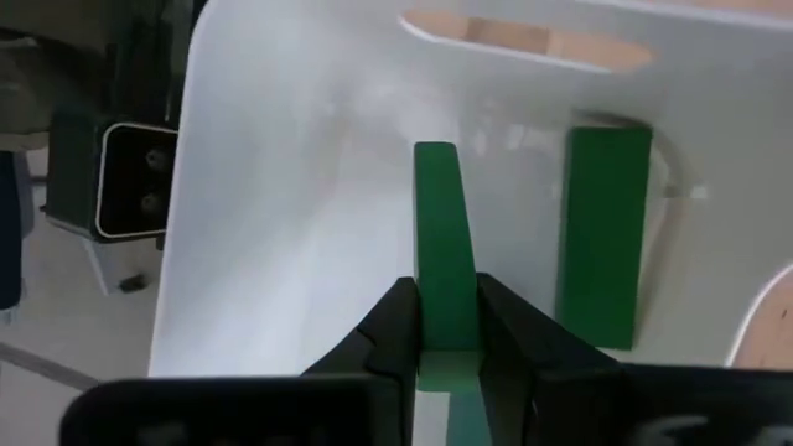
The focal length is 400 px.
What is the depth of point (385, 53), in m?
0.157
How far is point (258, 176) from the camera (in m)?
0.135
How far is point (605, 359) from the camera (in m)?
0.063
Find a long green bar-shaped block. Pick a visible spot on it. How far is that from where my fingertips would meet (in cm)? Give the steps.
Where the fingertips would meet: pixel (443, 292), depth ≈ 10.9 cm
Long green bar-shaped block: pixel (607, 167), depth ≈ 13.8 cm
Forward = object depth − fingertip depth = 13.8 − 10.9 = 2.9 cm
Right of the fingertips ≈ 6.0 cm
Down from the fingertips ≈ -3.8 cm
Total distance = √(forward² + right² + down²) = √(2.9² + 6.0² + (-3.8)²) = 7.7 cm
